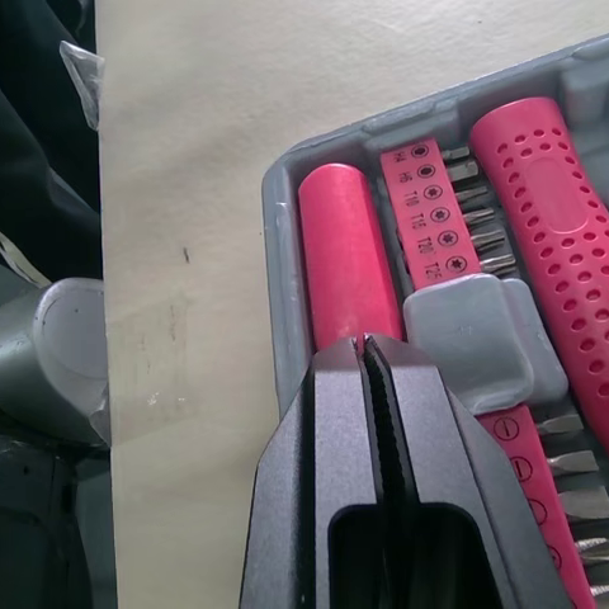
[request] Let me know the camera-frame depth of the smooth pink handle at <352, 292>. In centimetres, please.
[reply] Maybe 11.6 cm.
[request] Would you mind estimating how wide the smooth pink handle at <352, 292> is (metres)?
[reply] Approximately 0.020 m.
